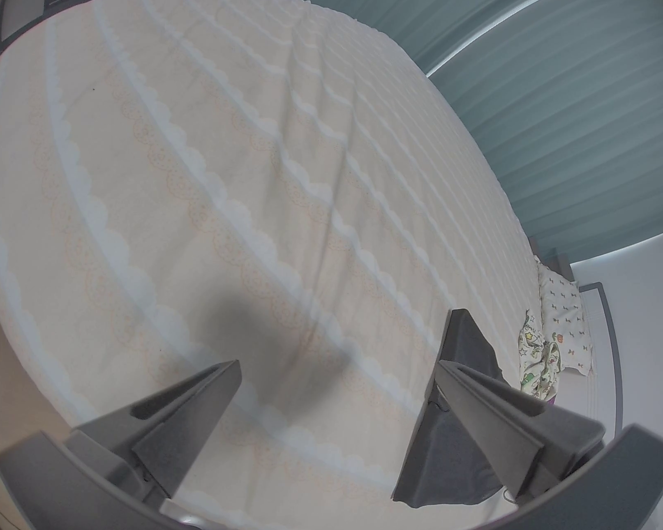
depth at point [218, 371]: 0.076 metres
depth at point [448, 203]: 0.356 metres
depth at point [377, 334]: 0.182 metres
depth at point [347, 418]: 0.142 metres
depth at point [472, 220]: 0.422 metres
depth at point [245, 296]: 0.129 metres
